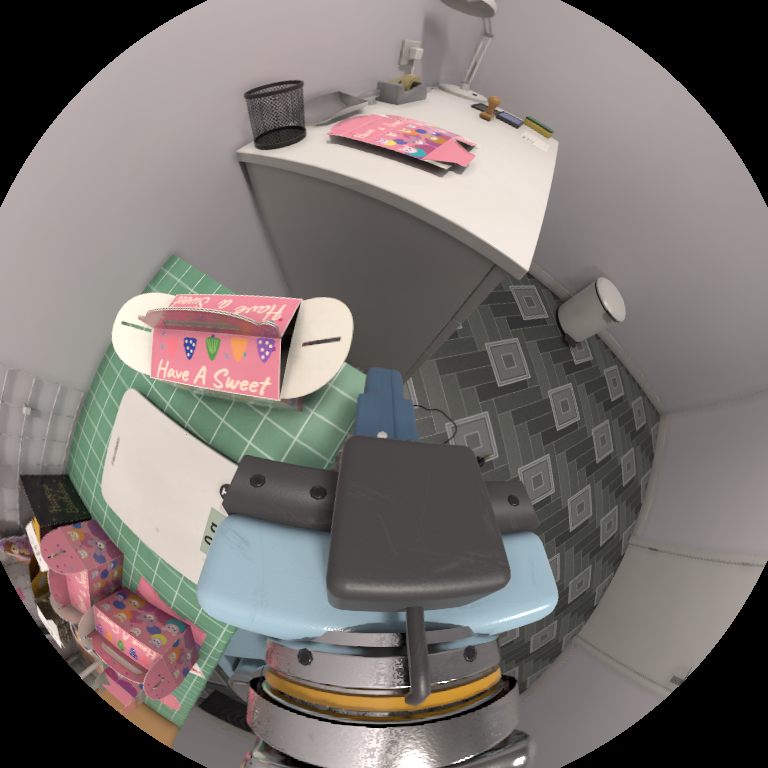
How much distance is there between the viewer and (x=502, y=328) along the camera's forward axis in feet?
3.70

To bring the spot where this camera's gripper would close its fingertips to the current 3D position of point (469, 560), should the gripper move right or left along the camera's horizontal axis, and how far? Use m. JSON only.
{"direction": "right", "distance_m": 0.016}

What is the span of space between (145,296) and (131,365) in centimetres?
6.4

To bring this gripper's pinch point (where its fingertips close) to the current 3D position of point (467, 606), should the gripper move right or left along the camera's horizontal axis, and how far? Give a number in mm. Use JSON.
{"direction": "right", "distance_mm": 21}

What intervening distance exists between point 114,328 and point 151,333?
0.04m

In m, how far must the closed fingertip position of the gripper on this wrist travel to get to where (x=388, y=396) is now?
0.03

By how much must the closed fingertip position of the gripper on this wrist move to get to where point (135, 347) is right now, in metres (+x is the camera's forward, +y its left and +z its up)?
(-0.014, 0.214, 0.034)

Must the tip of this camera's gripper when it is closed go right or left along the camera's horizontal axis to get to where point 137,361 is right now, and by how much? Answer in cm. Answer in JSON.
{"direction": "left", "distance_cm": 21.0}

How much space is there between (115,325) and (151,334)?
4.2 centimetres

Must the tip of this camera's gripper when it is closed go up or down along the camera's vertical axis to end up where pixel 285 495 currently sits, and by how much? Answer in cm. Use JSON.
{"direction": "down", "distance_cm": 2.8}

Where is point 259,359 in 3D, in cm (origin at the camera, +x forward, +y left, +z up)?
(15.9, 8.5, 1.7)

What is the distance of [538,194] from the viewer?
0.885ft

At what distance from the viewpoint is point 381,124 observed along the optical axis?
0.24 meters

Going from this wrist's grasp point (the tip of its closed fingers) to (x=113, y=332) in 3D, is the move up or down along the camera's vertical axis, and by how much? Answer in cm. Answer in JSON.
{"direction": "up", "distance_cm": 4.7}

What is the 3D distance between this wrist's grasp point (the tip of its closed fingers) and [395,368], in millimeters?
619

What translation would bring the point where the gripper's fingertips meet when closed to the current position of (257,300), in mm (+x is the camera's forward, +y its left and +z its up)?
(18, 98, 68)

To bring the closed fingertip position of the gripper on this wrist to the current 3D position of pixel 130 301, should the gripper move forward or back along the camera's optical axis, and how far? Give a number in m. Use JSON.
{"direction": "back", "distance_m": 0.019}

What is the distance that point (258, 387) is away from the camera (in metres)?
0.16

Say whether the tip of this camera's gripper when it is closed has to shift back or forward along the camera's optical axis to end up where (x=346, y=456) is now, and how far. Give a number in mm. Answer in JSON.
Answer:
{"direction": "back", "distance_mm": 108}

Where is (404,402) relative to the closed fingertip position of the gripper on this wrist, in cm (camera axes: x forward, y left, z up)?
(-3.5, -1.2, -0.7)
